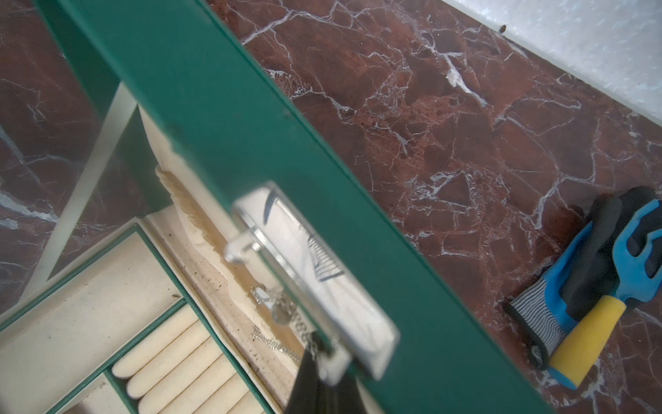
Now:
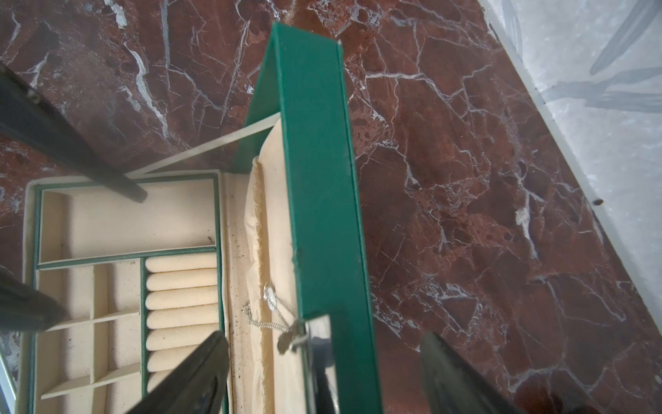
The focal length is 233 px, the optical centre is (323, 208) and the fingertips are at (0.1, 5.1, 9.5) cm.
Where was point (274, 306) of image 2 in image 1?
[273, 301]
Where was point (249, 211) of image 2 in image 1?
[189, 230]
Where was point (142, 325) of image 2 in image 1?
out of view
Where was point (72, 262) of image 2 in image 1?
out of view
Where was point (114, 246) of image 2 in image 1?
[67, 383]
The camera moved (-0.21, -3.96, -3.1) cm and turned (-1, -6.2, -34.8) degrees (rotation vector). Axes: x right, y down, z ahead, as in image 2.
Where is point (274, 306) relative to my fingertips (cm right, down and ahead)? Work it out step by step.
Same point in image 1: (273, 301)
Lens distortion: small
Without the rotation = (273, 301) rotated by (1, 6.2, 34.8) degrees = (256, 258)
Parallax in y = 258 - 306 = -48 px
Pixels from centre = 258 - 208 = 50 px
Depth = (focal length * move down - pixels from centre * move ahead) / parallax = (233 * (-3.96) - 50 * (-3.1)) / (-48) = (-922.68 - (-155)) / (-48) = -767.68 / (-48) = 16.0 cm
Right of the camera ≈ -3.3 cm
Down from the camera ≈ 6.3 cm
Offset = (right, down, depth) - fingertips = (-3.3, 6.3, 16.0) - (0.1, 5.1, 9.5) = (-3.4, 1.2, 6.5) cm
Between the fingers? no
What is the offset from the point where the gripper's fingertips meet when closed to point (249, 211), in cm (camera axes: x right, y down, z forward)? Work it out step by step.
Same point in image 1: (189, 230)
Lens distortion: small
Without the rotation = (189, 230) rotated by (1, 6.2, 34.8) degrees = (231, 156)
Parallax in y = 156 - 211 = -55 px
Pixels from centre = 156 - 208 = -52 px
Depth = (focal length * move down - pixels from centre * move ahead) / parallax = (233 * (-3.96) - (-52) * (-3.1)) / (-55) = (-922.68 - 161.2) / (-55) = -1083.88 / (-55) = 19.7 cm
Right of the camera = (x - centre x) * depth / focal length = (249 - 323) * 19.7 / 233 = -6.3 cm
Down from the camera = (y - centre y) * depth / focal length = (211 - 208) * 19.7 / 233 = 0.3 cm
Offset = (right, down, depth) - fingertips = (-6.3, 0.3, 19.7) - (0.1, 5.1, 9.5) = (-6.4, -4.8, 10.2) cm
Between the fingers? no
